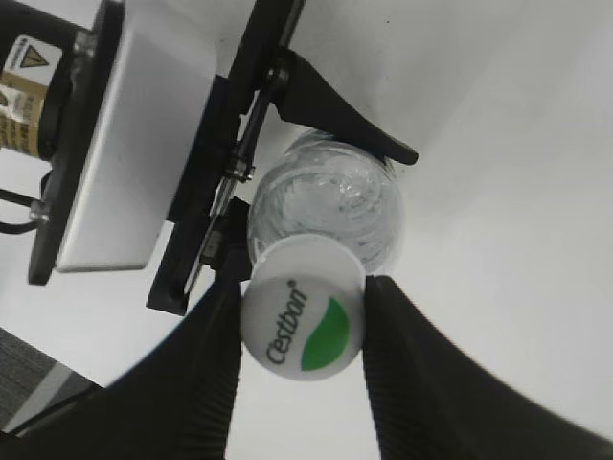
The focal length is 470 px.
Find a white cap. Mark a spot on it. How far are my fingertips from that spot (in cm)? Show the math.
Where the fingertips would meet: pixel (304, 311), depth ≈ 12.1 cm
White cap: pixel (304, 321), depth ≈ 11.6 cm
Ahead = object depth − fingertip depth = 11.6 − 12.1 = -0.5 cm
Right of the fingertips ≈ 0.0 cm
Down from the fingertips ≈ 0.1 cm
Straight-line distance = √(ahead² + right² + down²) = √((-0.5)² + 0.0² + 0.1²) = 0.5 cm
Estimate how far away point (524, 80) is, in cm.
27.4
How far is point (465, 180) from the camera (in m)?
0.29
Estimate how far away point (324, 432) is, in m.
0.33
